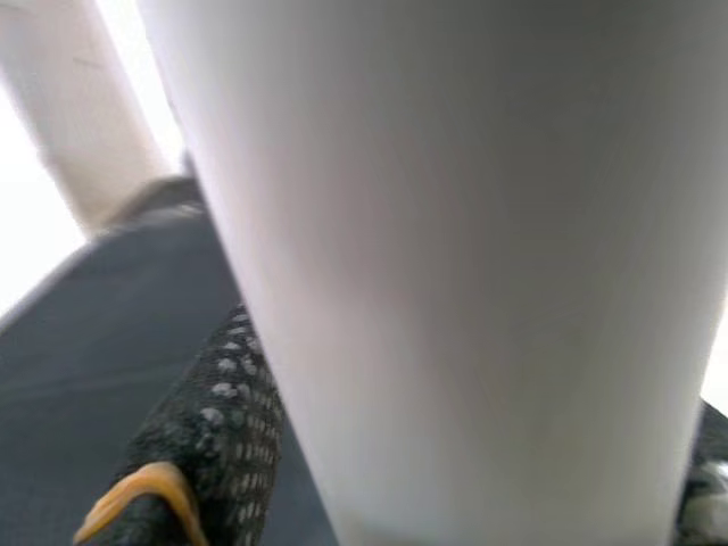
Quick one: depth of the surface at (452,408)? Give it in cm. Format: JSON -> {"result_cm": 5.8}
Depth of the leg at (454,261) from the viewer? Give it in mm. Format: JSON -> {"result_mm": 50}
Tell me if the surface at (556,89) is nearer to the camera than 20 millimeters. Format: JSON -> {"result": false}
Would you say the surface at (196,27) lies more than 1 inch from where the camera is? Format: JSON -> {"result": true}
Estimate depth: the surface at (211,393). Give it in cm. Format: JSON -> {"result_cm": 6.2}
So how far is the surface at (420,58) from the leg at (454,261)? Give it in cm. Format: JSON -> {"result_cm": 2.1}
